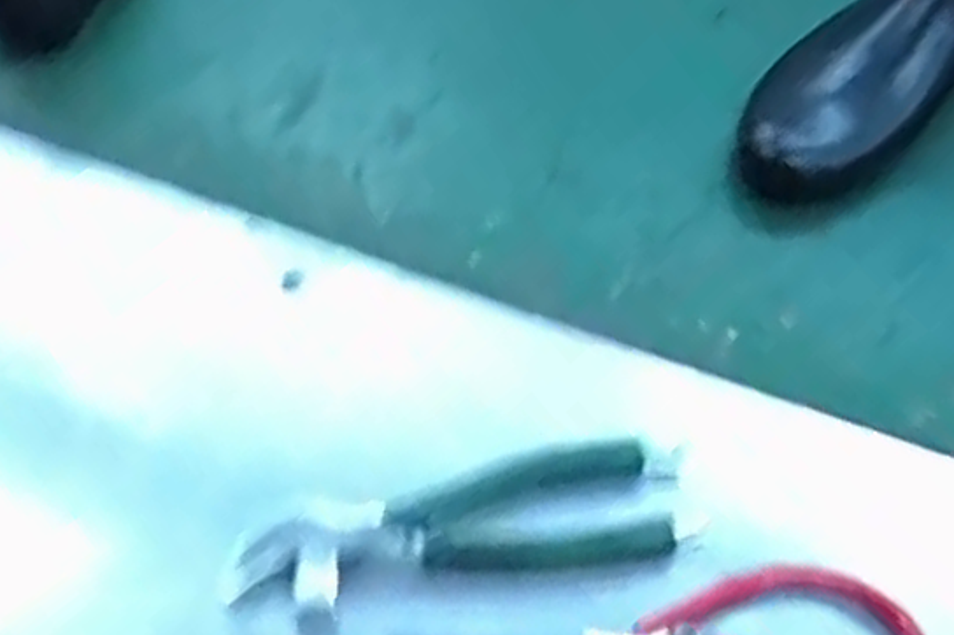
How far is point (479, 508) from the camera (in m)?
0.526
